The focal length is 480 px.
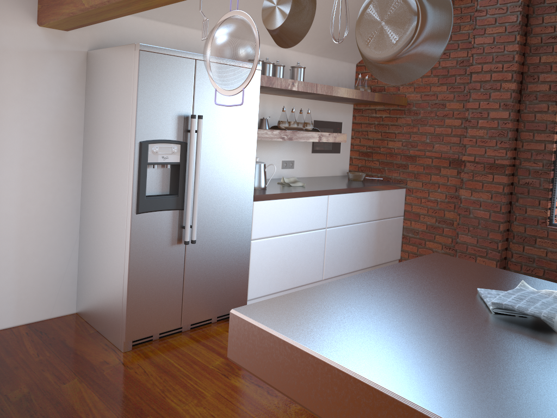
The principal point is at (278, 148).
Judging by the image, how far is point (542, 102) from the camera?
384cm

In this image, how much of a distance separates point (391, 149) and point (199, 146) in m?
2.52

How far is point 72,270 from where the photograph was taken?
10.6 ft

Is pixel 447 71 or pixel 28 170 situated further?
pixel 447 71

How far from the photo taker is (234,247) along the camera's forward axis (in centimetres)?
325

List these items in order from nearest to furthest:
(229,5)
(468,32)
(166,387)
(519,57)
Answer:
1. (166,387)
2. (229,5)
3. (519,57)
4. (468,32)

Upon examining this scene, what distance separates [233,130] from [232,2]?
1083 millimetres

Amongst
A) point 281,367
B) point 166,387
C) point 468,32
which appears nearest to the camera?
point 281,367

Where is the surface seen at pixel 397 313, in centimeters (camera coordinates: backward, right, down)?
(-123, 31, 42)

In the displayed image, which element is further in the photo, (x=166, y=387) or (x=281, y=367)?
(x=166, y=387)

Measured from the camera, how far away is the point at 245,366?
45.3 inches

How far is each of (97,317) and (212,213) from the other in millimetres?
962

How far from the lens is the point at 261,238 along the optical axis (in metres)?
3.43

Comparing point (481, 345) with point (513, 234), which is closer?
point (481, 345)

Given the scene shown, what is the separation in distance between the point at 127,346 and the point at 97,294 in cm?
43

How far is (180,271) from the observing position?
2.96m

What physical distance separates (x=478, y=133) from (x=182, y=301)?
9.05 feet

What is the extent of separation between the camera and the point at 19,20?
288 centimetres

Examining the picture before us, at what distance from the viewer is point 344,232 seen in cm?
408

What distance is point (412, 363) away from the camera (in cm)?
97

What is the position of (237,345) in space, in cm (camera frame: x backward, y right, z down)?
(-117, -10, 48)

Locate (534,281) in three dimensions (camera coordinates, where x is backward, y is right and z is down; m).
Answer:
(-1.59, 0.85, 0.44)

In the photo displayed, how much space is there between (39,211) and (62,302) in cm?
65
